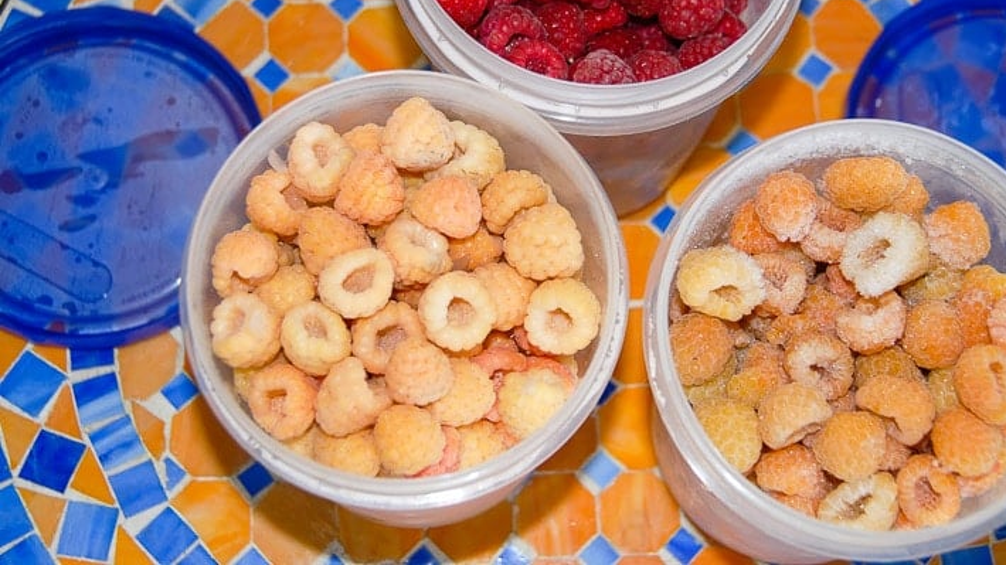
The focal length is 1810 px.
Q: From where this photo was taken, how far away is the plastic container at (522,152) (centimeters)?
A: 51.1 centimeters.
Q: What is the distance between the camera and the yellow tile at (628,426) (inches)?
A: 21.4 inches.
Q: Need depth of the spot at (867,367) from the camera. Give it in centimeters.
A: 49.5 centimeters.
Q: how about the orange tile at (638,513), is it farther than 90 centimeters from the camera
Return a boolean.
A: False
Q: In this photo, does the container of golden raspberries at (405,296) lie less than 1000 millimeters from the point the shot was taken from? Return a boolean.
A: True
